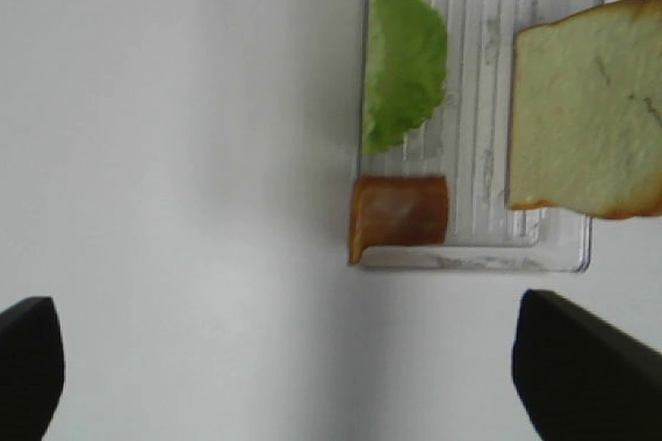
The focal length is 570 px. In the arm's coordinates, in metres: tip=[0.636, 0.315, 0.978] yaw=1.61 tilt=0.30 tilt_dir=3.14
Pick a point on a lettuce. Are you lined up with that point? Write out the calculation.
Lettuce: pixel (408, 34)
Where the gripper would land: (275, 208)
Gap right in the picture ≈ 0.081 m
Gap up in the picture ≈ 0.111 m
Picture right, in the arm's axes = (cos(yaw), sin(yaw)) = (cos(1.61), sin(1.61)) = (-0.039, 0.999)
Picture up, in the arm's axes = (-sin(yaw), cos(yaw)) = (-0.999, -0.039)
Move = gap right × picture right + gap up × picture up = 0.081 × (-0.039, 0.999) + 0.111 × (-0.999, -0.039) = (-0.114, 0.077) m
Goal = tip + move = (0.636, 0.315) + (-0.114, 0.077) = (0.522, 0.392) m
Distance to move = √((-0.114)² + 0.077²) = 0.138 m
Lined up (within 0.02 m)? 0.138 ≥ 0.02, so no
